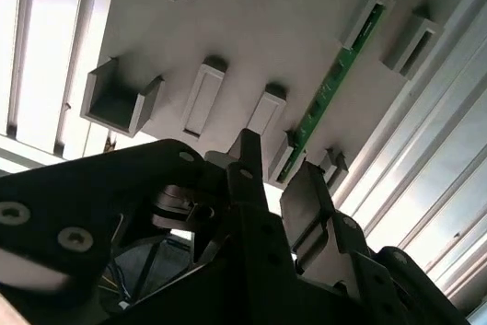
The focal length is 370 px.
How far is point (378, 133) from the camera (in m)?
0.29
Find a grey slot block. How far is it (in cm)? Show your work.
Location: (112, 106)
Edge pixels: (86, 83), (152, 110)
Span in the image = sqrt((152 - 86)**2 + (110 - 83)**2) = 71 px
Real span ~ 4.7 cm
Depth = focal length * real span / span in the image = 370 * 4.7 / 71 = 24.5 cm
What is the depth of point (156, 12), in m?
0.24
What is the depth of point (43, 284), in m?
0.07
